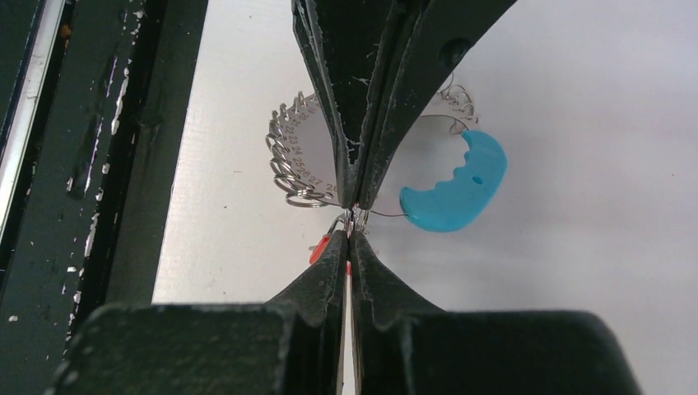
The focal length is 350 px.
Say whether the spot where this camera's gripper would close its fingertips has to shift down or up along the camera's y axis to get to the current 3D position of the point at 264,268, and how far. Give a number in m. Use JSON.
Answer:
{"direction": "down", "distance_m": 0.030}

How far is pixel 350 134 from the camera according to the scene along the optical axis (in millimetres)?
110

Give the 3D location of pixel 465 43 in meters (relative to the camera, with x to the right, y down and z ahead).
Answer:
(0.028, -0.038, 0.086)

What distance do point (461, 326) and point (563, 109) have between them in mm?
334

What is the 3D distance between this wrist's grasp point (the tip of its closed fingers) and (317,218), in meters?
0.10

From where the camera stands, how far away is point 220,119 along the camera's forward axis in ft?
0.81

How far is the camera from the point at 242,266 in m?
0.23

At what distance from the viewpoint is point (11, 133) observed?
0.717ft

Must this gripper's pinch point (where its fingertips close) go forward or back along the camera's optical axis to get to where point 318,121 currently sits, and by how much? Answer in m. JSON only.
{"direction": "forward", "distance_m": 0.066}

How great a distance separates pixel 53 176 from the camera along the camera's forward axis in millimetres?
221

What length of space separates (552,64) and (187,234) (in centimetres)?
32.9

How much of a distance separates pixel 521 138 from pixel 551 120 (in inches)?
1.43

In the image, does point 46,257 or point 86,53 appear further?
point 86,53

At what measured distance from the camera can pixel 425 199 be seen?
7.02 inches

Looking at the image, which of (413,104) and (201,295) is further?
(201,295)

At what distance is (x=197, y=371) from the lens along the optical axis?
0.099ft

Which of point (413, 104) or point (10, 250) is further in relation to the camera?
point (10, 250)

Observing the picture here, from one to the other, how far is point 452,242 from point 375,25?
0.693ft

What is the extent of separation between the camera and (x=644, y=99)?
32.4 centimetres

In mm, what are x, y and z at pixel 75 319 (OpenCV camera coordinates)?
(-168, 74, 212)

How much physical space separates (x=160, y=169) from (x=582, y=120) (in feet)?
1.13

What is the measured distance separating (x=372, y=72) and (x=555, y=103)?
0.909 feet

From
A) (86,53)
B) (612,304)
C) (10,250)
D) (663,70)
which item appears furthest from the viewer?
(663,70)

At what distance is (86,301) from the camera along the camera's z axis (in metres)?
0.22

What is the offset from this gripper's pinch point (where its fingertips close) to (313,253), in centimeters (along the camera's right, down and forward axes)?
(-2.4, 2.0, 8.9)

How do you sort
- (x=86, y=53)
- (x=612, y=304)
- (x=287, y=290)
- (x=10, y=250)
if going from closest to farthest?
1. (x=287, y=290)
2. (x=10, y=250)
3. (x=86, y=53)
4. (x=612, y=304)

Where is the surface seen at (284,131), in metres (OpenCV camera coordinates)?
(-0.041, -0.040, 0.213)
